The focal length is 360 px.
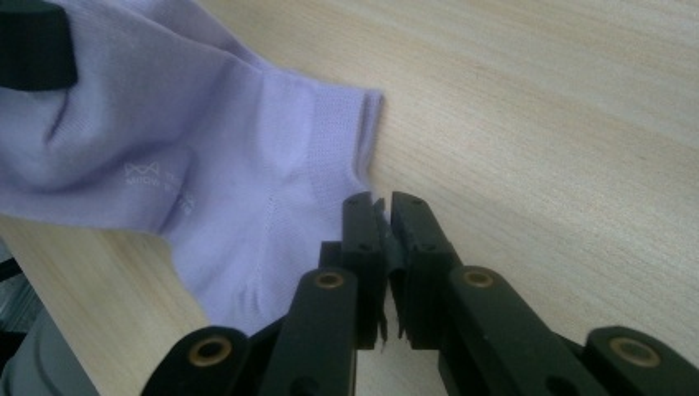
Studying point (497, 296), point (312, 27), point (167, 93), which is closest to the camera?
point (497, 296)

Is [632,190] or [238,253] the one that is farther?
[238,253]

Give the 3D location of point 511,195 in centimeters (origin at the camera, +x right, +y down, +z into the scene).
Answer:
(4.9, -0.1, 10.8)

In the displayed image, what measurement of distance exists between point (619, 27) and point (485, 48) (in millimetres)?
38

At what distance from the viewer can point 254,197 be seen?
0.424 feet

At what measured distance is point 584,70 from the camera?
109 mm

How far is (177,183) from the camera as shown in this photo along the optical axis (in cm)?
13.7

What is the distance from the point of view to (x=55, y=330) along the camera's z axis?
0.786 feet

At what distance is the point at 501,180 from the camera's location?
110mm

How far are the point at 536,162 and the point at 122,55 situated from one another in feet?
0.390

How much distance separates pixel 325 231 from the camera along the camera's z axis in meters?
0.108

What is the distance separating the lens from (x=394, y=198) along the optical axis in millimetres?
93

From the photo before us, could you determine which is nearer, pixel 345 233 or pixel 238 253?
pixel 345 233

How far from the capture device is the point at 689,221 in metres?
0.092

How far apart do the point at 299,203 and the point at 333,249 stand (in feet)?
0.130

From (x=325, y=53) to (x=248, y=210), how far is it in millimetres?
71

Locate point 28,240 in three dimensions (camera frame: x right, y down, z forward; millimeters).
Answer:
(-169, 22, 188)

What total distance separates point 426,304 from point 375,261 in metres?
0.014

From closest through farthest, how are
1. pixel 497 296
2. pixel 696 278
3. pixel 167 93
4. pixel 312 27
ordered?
pixel 497 296 < pixel 696 278 < pixel 167 93 < pixel 312 27

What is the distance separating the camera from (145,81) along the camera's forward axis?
0.099m

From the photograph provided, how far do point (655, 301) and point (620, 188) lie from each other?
0.030 metres

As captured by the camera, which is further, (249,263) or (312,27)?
(312,27)

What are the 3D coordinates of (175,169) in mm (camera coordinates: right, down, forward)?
(-66, -11, 135)
